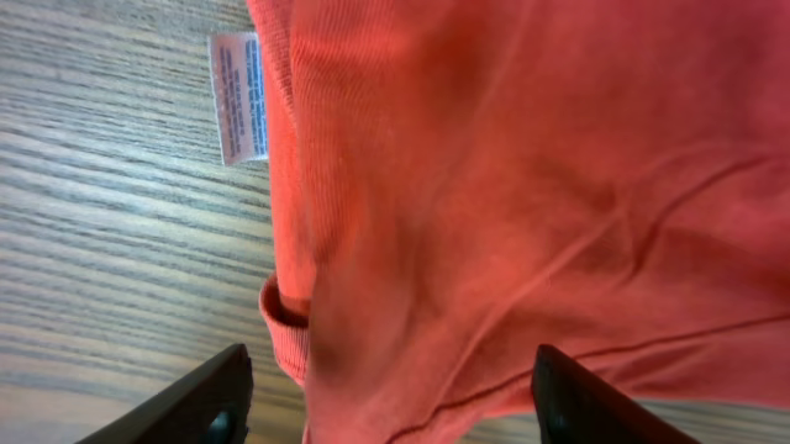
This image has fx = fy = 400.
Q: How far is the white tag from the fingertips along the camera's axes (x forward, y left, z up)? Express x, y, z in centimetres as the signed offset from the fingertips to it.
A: (0.2, 3.8, 7.7)
